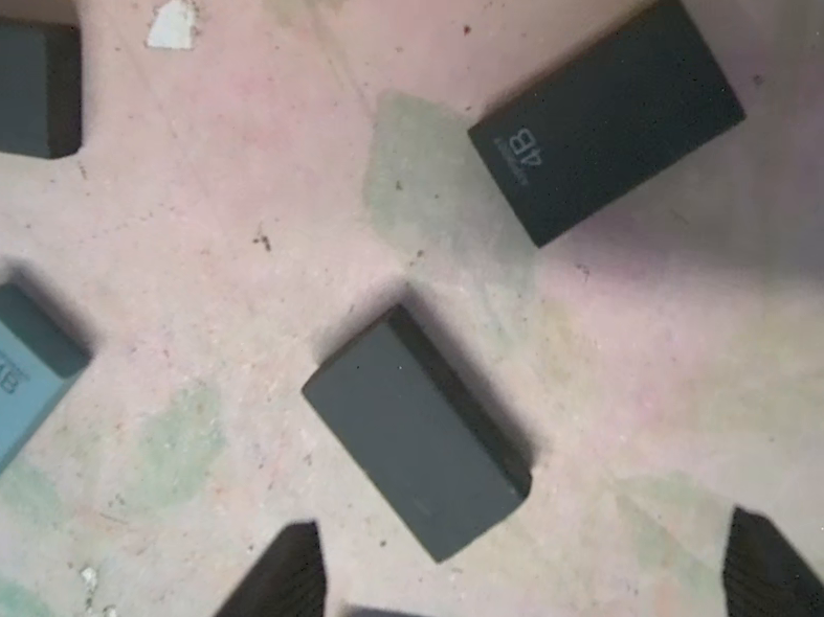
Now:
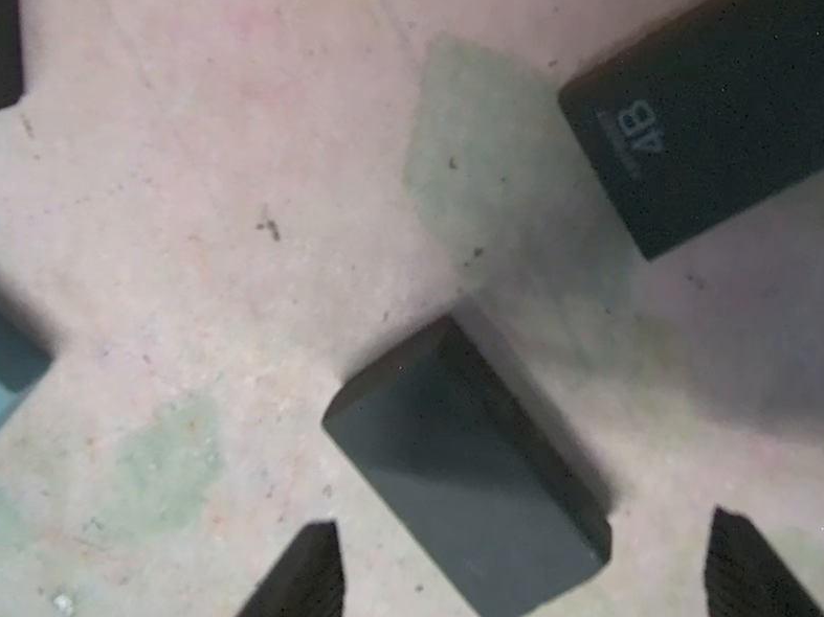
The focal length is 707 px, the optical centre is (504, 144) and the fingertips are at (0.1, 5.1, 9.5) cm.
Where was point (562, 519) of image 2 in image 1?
[488, 461]
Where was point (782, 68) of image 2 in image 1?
[619, 102]
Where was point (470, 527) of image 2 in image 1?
[418, 472]
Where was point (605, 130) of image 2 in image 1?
[501, 151]
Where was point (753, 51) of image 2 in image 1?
[598, 91]
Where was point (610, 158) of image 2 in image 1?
[506, 172]
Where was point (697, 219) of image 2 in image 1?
[571, 216]
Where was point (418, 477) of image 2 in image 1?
[378, 434]
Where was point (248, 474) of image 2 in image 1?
[244, 448]
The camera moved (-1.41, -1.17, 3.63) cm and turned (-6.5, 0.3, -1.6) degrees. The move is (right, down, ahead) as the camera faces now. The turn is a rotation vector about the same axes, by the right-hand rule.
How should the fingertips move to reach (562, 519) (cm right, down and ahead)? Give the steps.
Same point in image 1: (488, 461)
Lens distortion: small
Corrected for the turn = (488, 461) rotated by (6.5, -0.3, 1.6) degrees = (478, 368)
Parallax in y = 368 - 519 = -151 px
Pixels from centre = 368 - 144 = 224 px
Depth = (focal length × move down - pixels from centre × move ahead) / parallax = (707 × (-1.17) - 224 × 3.63) / (-151) = (-827.19 - 813.12) / (-151) = -1640.31 / (-151) = 10.9 cm
Right of the camera ≈ 0.9 cm
Down from the camera ≈ 5.4 cm
From the fingertips = (right, down, depth) - fingertips = (0.9, 5.4, 10.9) - (0.1, 5.1, 9.5) = (0.8, 0.3, 1.4) cm
If I closed now, would that point be between the fingertips? maybe
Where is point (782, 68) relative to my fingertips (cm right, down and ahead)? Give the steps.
Same point in image 1: (619, 102)
Lens distortion: small
Corrected for the turn = (619, 102) rotated by (6.5, -0.3, 1.6) degrees = (619, 24)
Parallax in x = 619 - 782 = -163 px
Pixels from centre = 619 - 504 = 115 px
Depth = (focal length × move right - pixels from centre × move ahead) / parallax = (707 × (-1.41) - 115 × 3.63) / (-163) = (-996.87 - 417.45) / (-163) = -1414.32 / (-163) = 8.7 cm
Right of the camera = (x - centre x) × depth / focal length = (782 - 504) × 8.7 / 707 = 3.4 cm
Down from the camera = (y - centre y) × depth / focal length = (68 - 144) × 8.7 / 707 = -0.9 cm
From the fingertips = (right, down, depth) - fingertips = (3.4, -0.9, 8.7) - (0.1, 5.1, 9.5) = (3.3, -6.0, -0.8) cm
If I closed now, would that point be between the fingertips? no
